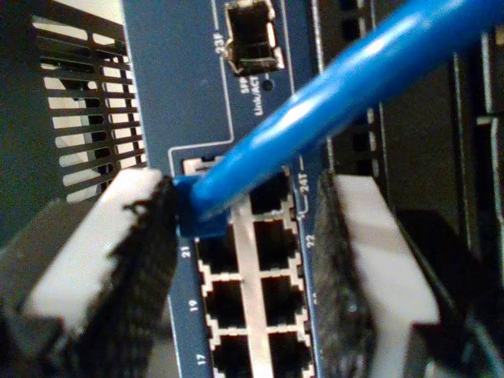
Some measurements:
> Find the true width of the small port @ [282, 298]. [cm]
roughly 1cm
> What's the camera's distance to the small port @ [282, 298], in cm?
roughly 13cm
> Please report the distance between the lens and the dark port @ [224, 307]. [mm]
roughly 133mm
